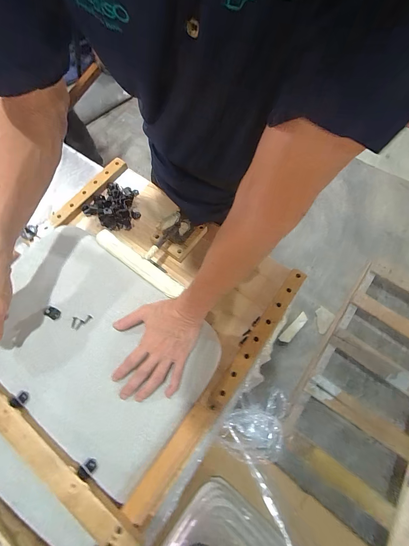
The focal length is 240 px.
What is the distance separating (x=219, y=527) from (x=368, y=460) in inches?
28.84

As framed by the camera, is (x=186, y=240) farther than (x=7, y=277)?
Yes

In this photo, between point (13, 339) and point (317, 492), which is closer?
point (13, 339)

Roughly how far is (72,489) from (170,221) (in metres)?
0.438

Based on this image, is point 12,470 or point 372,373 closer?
point 12,470

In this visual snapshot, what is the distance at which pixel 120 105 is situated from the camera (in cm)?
170.8

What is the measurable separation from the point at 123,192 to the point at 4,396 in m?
0.458

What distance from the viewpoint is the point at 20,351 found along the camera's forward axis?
0.409 meters

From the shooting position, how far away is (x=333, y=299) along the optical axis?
4.021 feet

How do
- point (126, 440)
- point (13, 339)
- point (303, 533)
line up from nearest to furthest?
point (126, 440)
point (13, 339)
point (303, 533)

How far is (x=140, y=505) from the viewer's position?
345 millimetres

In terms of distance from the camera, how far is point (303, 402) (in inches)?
40.40

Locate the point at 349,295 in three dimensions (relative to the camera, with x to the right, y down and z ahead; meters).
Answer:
(0.720, 0.112, 1.195)

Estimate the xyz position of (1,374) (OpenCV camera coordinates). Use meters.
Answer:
(-0.331, 0.165, 0.394)

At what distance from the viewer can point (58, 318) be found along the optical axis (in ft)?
1.390

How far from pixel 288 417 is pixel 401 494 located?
423mm

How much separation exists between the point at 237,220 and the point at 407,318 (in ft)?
4.561

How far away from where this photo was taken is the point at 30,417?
0.373 m

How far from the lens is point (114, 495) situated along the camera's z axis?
1.136ft

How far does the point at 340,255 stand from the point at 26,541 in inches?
58.53

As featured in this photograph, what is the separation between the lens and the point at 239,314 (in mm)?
496

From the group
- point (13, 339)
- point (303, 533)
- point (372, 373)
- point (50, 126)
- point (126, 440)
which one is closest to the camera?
point (50, 126)

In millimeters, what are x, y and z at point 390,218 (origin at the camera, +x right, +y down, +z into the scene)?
(1079, -317, 1403)
